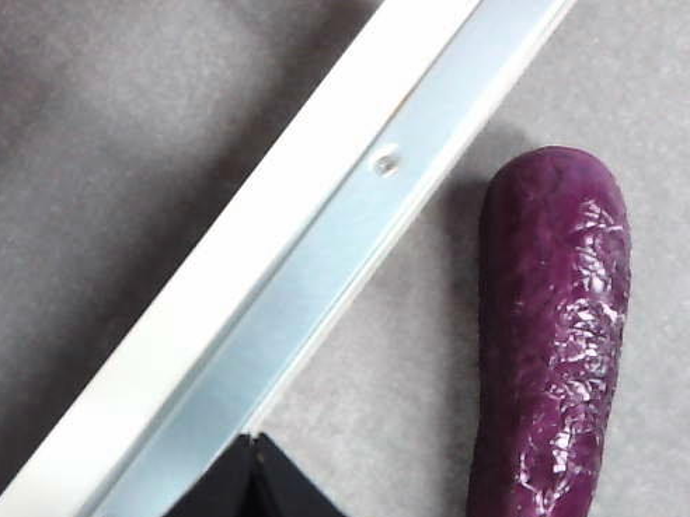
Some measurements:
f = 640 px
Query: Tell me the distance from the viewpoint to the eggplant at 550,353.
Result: 0.190 metres
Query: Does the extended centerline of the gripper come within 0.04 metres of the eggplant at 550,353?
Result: no
